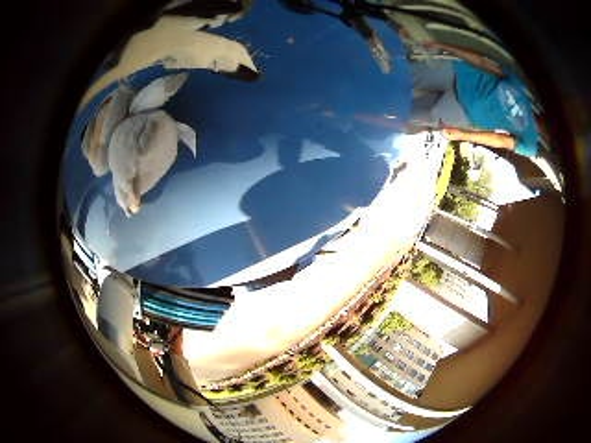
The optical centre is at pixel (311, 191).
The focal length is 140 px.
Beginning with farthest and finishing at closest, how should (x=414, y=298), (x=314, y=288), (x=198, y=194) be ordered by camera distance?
(x=414, y=298), (x=314, y=288), (x=198, y=194)

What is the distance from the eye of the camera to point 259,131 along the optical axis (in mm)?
163

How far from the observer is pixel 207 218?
161 millimetres

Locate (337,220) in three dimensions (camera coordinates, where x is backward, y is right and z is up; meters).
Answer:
(-0.333, 0.069, -0.039)

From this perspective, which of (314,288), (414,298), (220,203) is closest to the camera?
(220,203)

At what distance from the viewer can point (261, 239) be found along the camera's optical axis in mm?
224

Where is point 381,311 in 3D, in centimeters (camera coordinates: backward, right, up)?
(-389.6, 266.4, -389.6)

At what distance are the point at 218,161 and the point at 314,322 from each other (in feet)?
10.770

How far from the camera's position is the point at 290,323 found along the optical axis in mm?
1865

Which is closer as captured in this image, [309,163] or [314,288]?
[309,163]

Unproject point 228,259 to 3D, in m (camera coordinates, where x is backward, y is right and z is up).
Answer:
(-0.199, -0.132, -0.089)

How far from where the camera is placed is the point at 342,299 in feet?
8.858

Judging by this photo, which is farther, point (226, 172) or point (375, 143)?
point (375, 143)

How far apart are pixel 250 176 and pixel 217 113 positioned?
0.298 feet

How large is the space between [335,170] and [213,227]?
0.234 m

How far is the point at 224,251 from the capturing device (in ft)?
0.627

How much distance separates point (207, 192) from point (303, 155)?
0.150 m

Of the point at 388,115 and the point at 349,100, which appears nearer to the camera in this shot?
the point at 349,100

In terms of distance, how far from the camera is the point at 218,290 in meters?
0.259

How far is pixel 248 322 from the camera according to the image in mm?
1293

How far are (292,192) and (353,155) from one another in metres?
0.163

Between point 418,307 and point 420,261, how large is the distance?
7.644 feet

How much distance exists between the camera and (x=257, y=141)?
16.6cm
